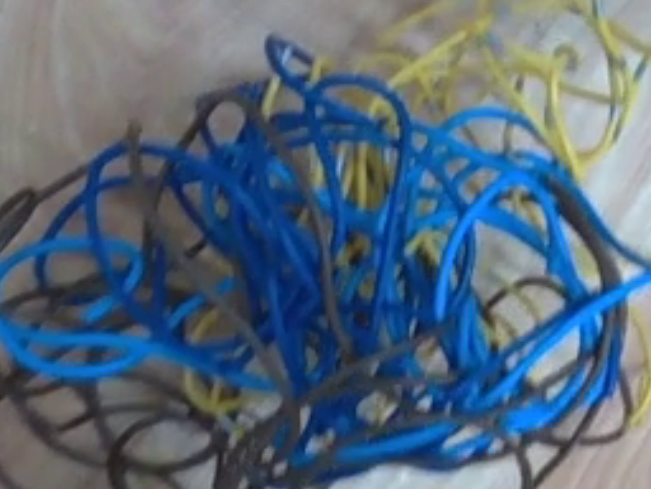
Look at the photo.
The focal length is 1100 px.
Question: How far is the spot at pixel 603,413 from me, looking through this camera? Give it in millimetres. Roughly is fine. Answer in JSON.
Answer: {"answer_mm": 256}

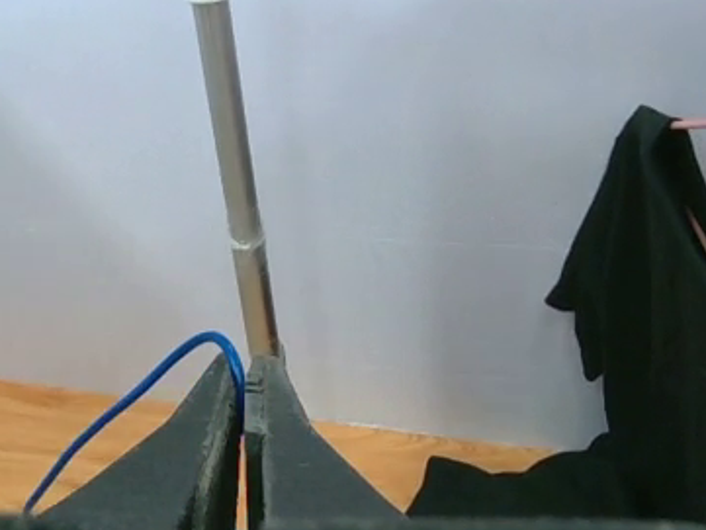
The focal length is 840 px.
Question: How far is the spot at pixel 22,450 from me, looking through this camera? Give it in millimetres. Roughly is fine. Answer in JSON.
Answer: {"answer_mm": 887}

